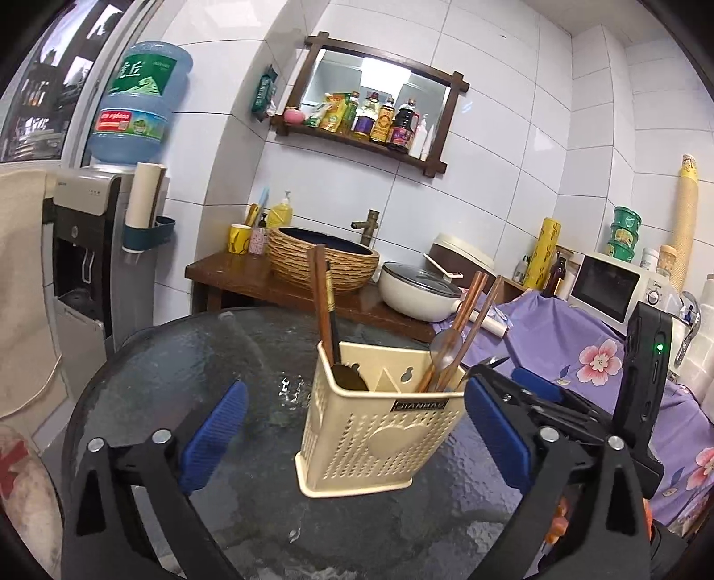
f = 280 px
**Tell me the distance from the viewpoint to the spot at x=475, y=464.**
326mm

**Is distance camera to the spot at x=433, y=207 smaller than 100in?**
Yes

